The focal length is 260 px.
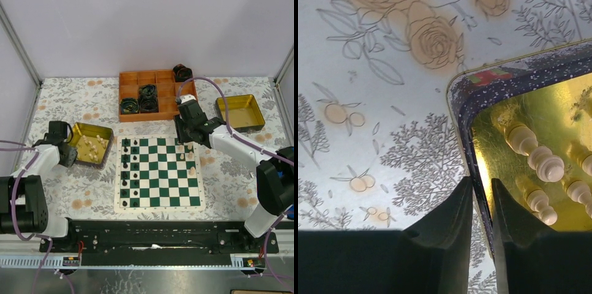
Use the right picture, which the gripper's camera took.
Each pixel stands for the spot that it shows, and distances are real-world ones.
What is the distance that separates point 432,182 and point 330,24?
0.106 m

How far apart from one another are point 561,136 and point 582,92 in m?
0.032

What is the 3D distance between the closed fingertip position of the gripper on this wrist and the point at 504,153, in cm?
3.1

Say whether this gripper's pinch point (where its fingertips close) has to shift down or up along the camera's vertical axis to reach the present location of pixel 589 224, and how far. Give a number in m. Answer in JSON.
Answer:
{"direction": "down", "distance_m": 0.043}

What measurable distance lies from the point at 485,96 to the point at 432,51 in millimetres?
59

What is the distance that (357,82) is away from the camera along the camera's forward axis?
150mm

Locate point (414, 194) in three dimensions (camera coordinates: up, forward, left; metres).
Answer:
(-0.033, 0.186, 0.020)

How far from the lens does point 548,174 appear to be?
0.467 feet

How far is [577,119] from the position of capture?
0.540ft

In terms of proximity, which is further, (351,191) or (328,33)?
(351,191)

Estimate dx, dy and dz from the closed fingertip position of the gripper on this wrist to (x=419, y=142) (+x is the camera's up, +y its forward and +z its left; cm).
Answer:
(2.3, 2.2, 3.6)

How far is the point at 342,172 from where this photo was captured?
0.563 ft

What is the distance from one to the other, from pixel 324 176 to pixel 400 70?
0.080 m

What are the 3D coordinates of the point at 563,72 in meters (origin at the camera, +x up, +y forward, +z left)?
(0.031, 0.104, -0.049)

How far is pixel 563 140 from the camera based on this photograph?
0.171 metres

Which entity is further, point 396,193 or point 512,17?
point 396,193

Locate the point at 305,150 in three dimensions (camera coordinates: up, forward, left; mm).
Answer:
(-2, 163, 78)

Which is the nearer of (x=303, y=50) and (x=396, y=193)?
(x=303, y=50)

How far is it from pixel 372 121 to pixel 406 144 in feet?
0.078

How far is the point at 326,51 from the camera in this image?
14.1cm

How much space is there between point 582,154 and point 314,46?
0.174m

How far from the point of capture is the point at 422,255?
0.144ft

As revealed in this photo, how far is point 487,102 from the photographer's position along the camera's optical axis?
0.337 ft

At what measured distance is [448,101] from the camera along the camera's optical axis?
0.524ft

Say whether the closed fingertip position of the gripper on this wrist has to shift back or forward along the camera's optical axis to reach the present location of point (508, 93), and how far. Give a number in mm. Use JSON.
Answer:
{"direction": "back", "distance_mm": 45}
